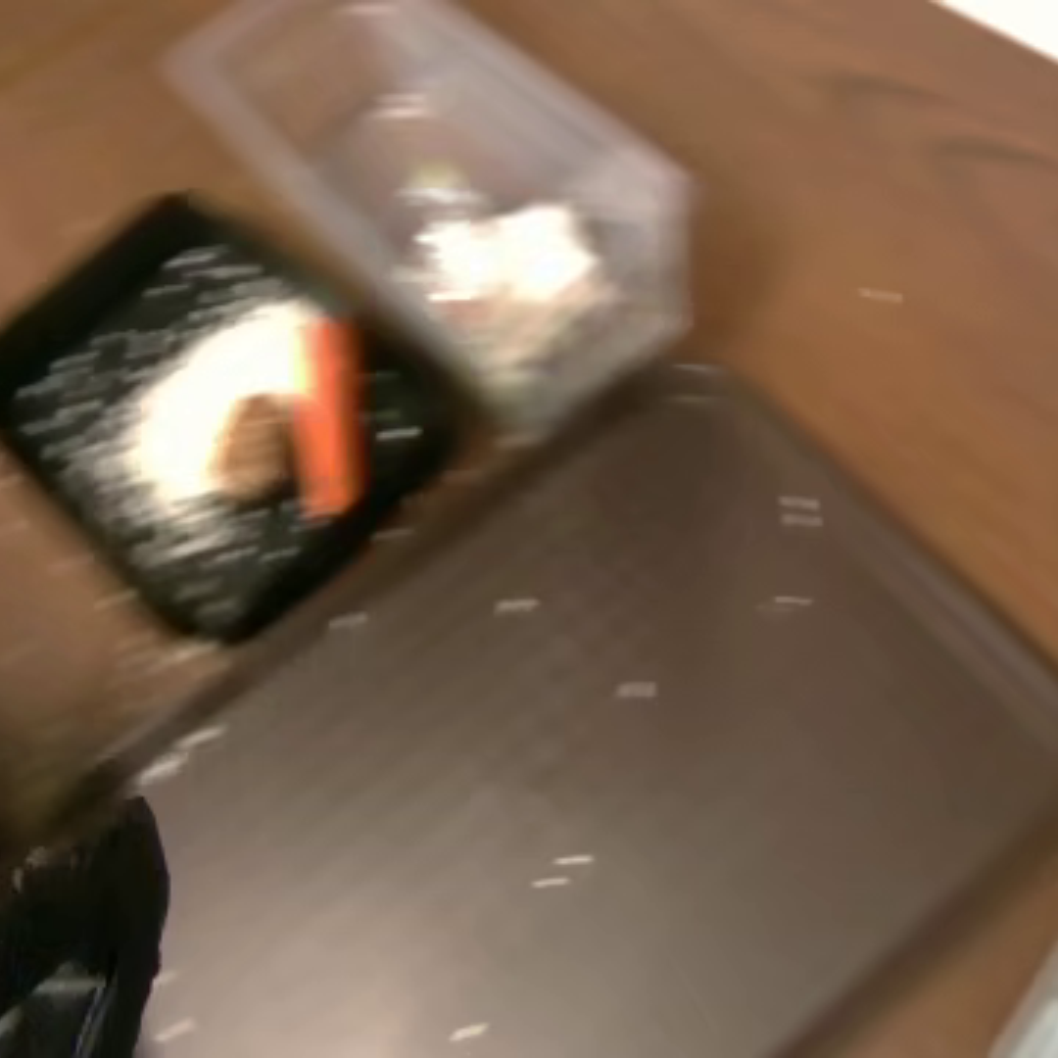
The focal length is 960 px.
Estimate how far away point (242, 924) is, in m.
0.418
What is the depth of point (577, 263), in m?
0.537
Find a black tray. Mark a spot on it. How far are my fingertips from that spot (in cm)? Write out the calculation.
Where the fingertips would meet: pixel (647, 874), depth: about 9.5 cm
Black tray: pixel (60, 371), depth: about 58.5 cm
Forward = object depth - fingertip depth = 58.5 - 9.5 = 49.0 cm
Right of the fingertips: about -36.4 cm
Down from the fingertips: about -12.9 cm
Total distance = sqrt(forward^2 + right^2 + down^2) = sqrt(49.0^2 + (-36.4)^2 + (-12.9)^2) = 62.4 cm
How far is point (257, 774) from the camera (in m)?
0.449
